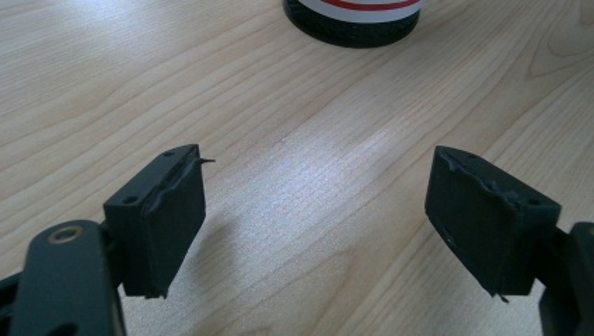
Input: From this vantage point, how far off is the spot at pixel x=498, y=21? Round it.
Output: 19 cm
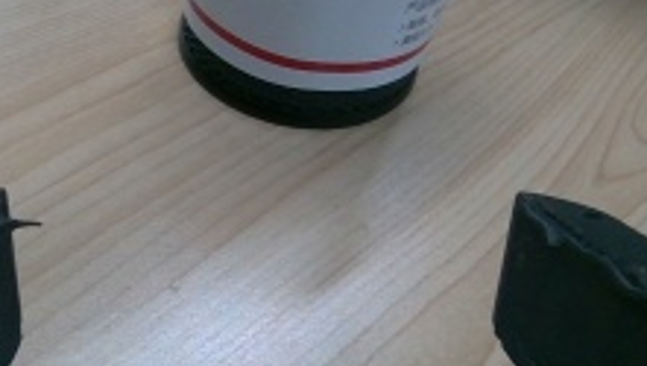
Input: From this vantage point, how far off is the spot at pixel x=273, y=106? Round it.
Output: 20 cm
